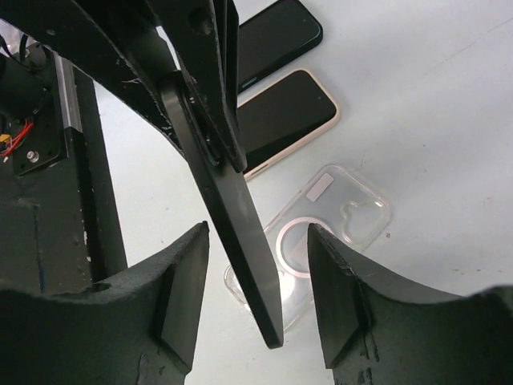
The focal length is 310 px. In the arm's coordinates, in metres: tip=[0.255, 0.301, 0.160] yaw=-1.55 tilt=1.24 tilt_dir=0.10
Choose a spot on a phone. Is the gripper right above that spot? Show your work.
Phone: pixel (282, 32)
Going straight down, the gripper lands at: (294, 265)
Offset right in the image ≈ 0.000 m
Offset up in the image ≈ 0.248 m
Image right, in the arm's axes = (cos(yaw), sin(yaw)) = (cos(-1.55), sin(-1.55)) = (0.021, -1.000)
Image up, in the arm's axes = (-sin(yaw), cos(yaw)) = (1.000, 0.021)
Move = offset right × image right + offset up × image up = 0.000 × (0.021, -1.000) + 0.248 × (1.000, 0.021) = (0.248, 0.005) m
Goal = tip + move = (0.255, 0.301) + (0.248, 0.005) = (0.503, 0.306) m
Length of the move = √(0.248² + 0.005²) = 0.248 m
Lined up (within 0.02 m)? 0.248 ≥ 0.02, so no
